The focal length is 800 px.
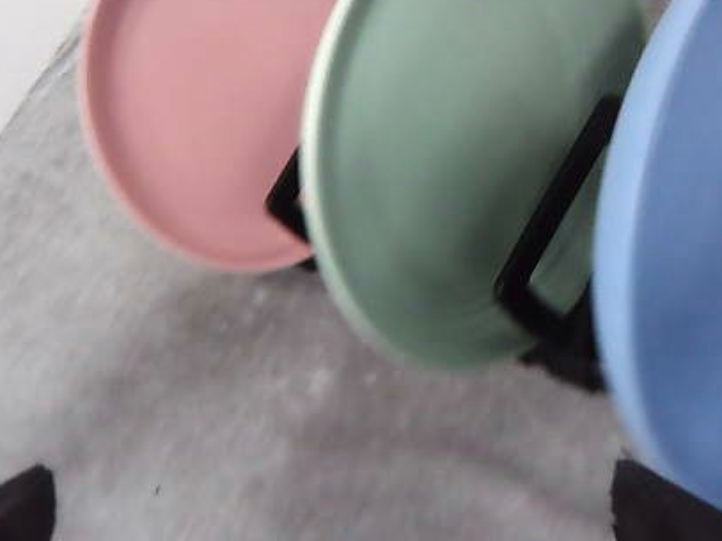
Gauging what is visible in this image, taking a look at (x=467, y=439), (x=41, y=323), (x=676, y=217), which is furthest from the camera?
(x=41, y=323)

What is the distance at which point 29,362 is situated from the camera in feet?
2.07

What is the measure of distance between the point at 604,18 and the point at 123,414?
38.8 centimetres

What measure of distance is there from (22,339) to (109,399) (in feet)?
0.46

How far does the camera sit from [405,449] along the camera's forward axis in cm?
41.3

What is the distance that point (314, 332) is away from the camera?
487 mm

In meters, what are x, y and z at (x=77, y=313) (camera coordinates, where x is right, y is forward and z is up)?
(-0.225, 0.628, -0.034)

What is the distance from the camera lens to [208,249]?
1.486 feet

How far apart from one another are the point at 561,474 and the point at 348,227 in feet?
0.52

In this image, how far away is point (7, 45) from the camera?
1.48 meters

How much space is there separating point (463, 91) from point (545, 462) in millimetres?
172

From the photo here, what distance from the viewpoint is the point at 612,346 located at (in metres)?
0.22

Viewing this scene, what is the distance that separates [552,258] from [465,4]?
0.12 meters

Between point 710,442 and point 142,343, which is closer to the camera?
point 710,442

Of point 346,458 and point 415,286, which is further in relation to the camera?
point 346,458

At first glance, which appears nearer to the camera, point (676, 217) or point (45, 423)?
point (676, 217)

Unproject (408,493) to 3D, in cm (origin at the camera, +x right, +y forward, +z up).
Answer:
(2.4, 39.8, -11.2)

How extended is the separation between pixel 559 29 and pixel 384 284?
0.459 feet

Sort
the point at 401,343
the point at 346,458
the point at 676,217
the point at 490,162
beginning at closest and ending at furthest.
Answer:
the point at 676,217 < the point at 401,343 < the point at 490,162 < the point at 346,458

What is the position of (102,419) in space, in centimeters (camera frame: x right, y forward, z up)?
(-18.1, 55.2, -10.5)

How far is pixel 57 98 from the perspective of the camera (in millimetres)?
820

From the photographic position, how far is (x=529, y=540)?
14.05 inches

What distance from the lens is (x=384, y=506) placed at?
401 millimetres
